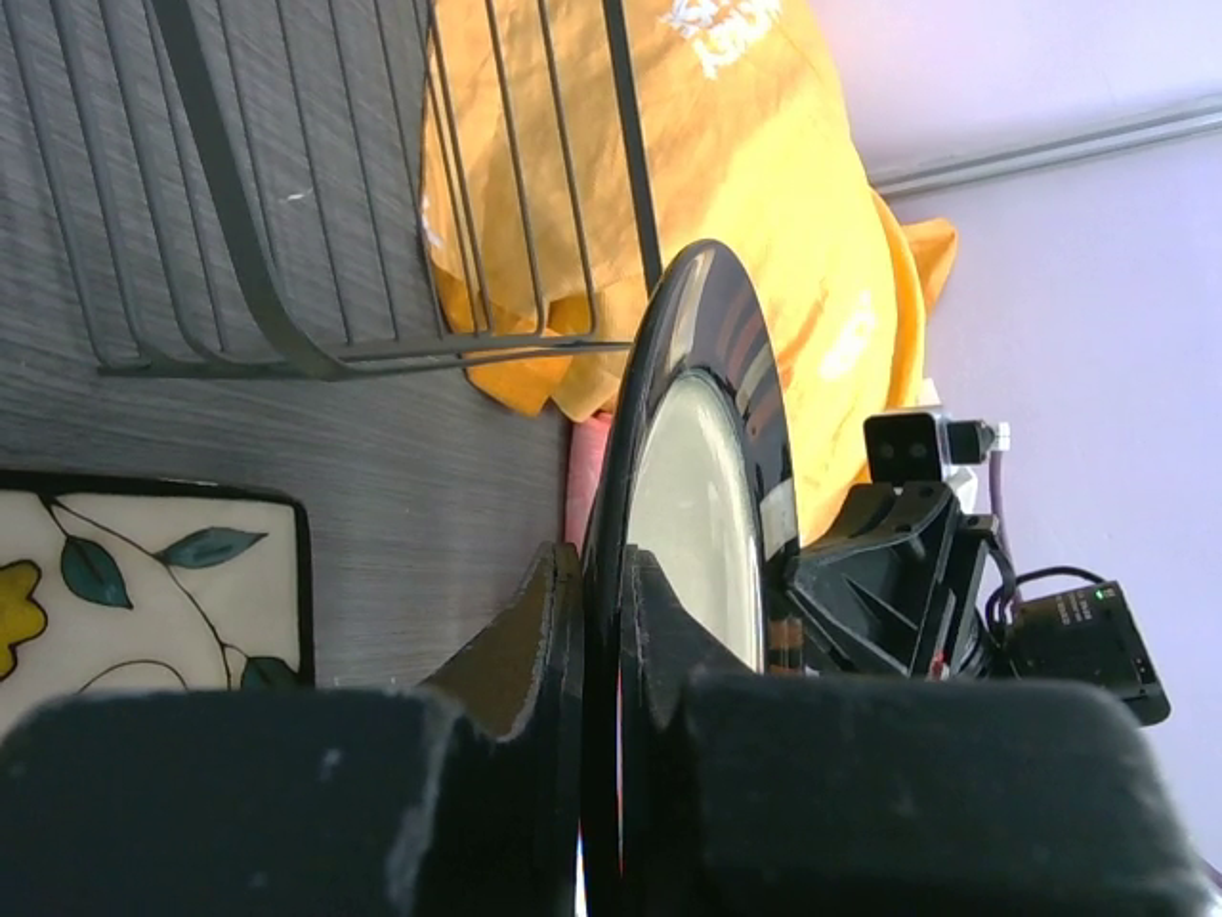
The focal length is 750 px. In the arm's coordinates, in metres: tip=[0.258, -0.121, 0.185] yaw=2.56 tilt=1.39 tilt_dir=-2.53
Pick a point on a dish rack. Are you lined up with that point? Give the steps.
Dish rack: at (231, 142)
Spot straight below the gripper: (100, 591)
Gap right in the image ≈ -0.050 m (as if seen from straight overhead; perspective puts the point's pixel right of the landing spot)
Gap up in the image ≈ 0.082 m
Image right, in the arm's axes = (cos(yaw), sin(yaw)) = (cos(2.56), sin(2.56)) = (-0.836, 0.549)
Image up, in the arm's axes = (-sin(yaw), cos(yaw)) = (-0.549, -0.836)
Move = gap right · image right + gap up · image up = -0.050 · (-0.836, 0.549) + 0.082 · (-0.549, -0.836) = (-0.003, -0.096) m
New position = tip + move = (0.258, -0.121) + (-0.003, -0.096) = (0.255, -0.217) m
Distance to move = √((-0.003)² + (-0.096)²) = 0.096 m
Lined up (within 0.02 m)? 0.096 ≥ 0.02, so no
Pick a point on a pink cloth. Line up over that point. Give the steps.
Pink cloth: at (583, 434)
Spot straight below the gripper: (100, 591)
Gap right in the image ≈ 0.291 m
Gap up in the image ≈ 0.133 m
Image right, in the arm's axes = (cos(yaw), sin(yaw)) = (cos(2.56), sin(2.56)) = (-0.836, 0.549)
Image up, in the arm's axes = (-sin(yaw), cos(yaw)) = (-0.549, -0.836)
Move = gap right · image right + gap up · image up = 0.291 · (-0.836, 0.549) + 0.133 · (-0.549, -0.836) = (-0.316, 0.049) m
New position = tip + move = (0.258, -0.121) + (-0.316, 0.049) = (-0.058, -0.072) m
Distance to move = √((-0.316)² + 0.049²) = 0.320 m
Lined up already (within 0.02 m)? 0.320 ≥ 0.02, so no
